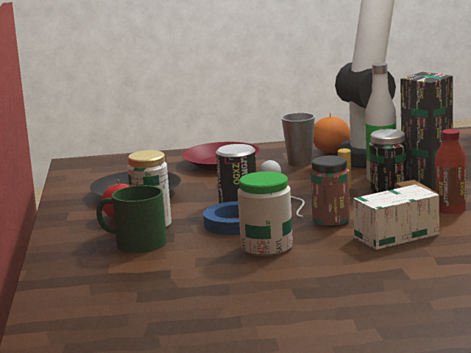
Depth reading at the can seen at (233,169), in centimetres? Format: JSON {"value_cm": 208}
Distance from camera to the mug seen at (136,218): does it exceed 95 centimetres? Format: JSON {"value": true}
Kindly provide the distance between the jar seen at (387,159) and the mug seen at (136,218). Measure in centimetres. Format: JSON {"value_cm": 51}
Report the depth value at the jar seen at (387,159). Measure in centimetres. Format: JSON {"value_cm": 211}
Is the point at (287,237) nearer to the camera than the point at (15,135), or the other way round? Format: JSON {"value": "point at (287,237)"}
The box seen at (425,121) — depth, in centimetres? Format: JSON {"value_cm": 211}
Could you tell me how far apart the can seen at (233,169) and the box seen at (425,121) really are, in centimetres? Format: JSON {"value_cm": 37}
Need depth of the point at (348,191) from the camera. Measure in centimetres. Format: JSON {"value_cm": 198}
